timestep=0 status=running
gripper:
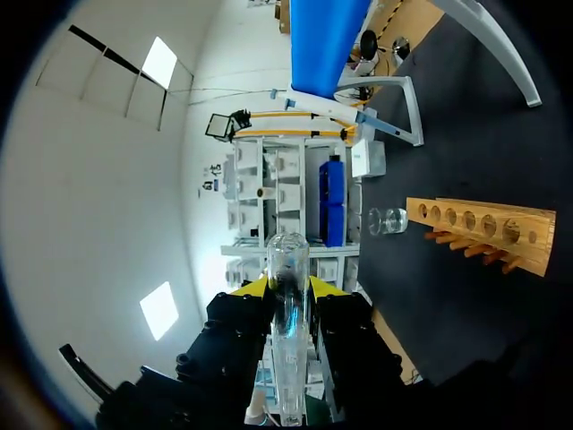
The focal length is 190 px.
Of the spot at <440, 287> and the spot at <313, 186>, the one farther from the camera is the spot at <313, 186>.
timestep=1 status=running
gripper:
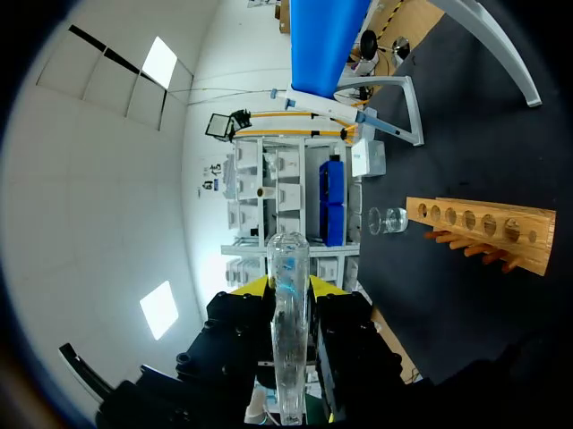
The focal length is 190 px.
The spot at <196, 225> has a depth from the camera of 2.45 metres.
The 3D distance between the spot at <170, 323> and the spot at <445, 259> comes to 2.76 metres.
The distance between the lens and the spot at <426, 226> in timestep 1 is 0.31 metres.
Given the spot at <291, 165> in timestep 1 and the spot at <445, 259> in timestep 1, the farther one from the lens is the spot at <291, 165> in timestep 1.
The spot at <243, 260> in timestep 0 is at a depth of 2.17 metres.
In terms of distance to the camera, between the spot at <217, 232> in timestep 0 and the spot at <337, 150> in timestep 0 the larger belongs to the spot at <217, 232> in timestep 0.
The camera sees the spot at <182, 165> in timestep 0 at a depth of 2.36 metres.
